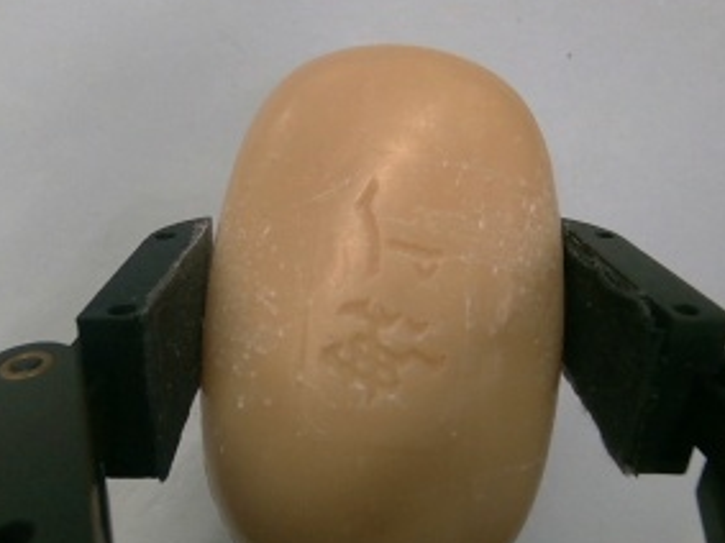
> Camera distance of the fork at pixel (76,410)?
not in frame
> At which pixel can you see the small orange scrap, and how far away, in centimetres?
not visible
> Can you see the peach-coloured soap bar?
yes
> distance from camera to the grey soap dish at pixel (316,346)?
not in view
